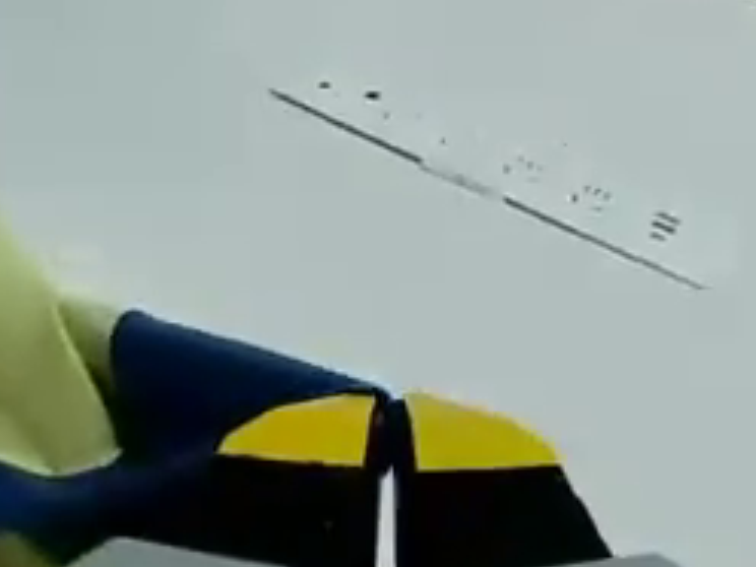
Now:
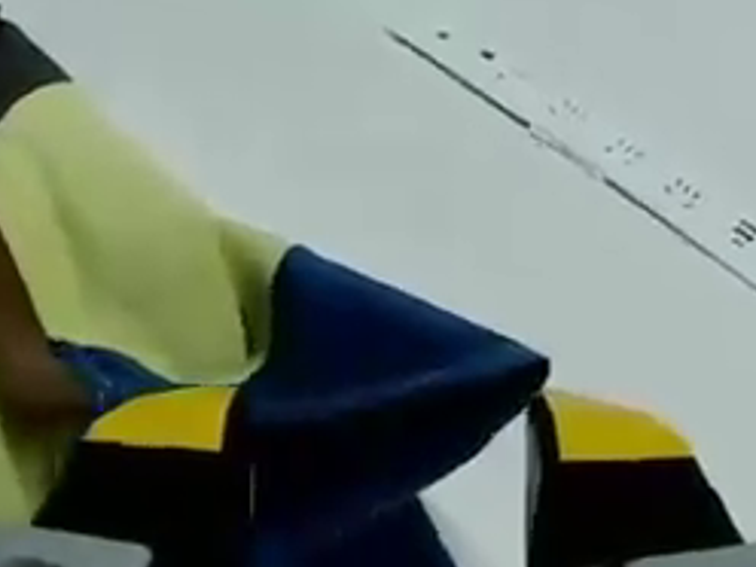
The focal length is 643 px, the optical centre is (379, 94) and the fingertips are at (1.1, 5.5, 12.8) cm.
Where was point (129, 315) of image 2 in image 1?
out of view
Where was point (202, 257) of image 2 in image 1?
[52, 341]
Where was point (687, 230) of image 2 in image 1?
[599, 234]
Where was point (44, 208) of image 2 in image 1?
out of view
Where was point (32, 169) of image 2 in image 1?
out of view
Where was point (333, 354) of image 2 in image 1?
[165, 419]
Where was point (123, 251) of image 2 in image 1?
out of view
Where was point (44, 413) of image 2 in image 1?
out of view
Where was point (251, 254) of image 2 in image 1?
[89, 329]
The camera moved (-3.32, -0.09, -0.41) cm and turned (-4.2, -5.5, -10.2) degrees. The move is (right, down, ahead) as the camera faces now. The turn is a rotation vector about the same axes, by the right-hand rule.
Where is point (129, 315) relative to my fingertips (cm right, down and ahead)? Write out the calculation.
In image 1: out of view, so can't triangulate
Estimated depth ≈ 17.1 cm
Right of the camera ≈ -7.3 cm
Down from the camera ≈ 6.5 cm
From the fingertips = (right, down, depth) − fingertips = (-7.3, 6.5, 17.1) − (1.1, 5.5, 12.8) = (-8.4, 1.0, 4.3) cm
Between the fingers? no
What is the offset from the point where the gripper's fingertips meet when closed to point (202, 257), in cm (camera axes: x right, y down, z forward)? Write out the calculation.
In image 1: (52, 341)
Lens distortion: too large to triangulate
Estimated depth ≈ 18.7 cm
Right of the camera ≈ -5.4 cm
Down from the camera ≈ 5.0 cm
From the fingertips = (right, down, depth) − fingertips = (-5.4, 5.0, 18.7) − (1.1, 5.5, 12.8) = (-6.5, -0.5, 5.9) cm
Between the fingers? no
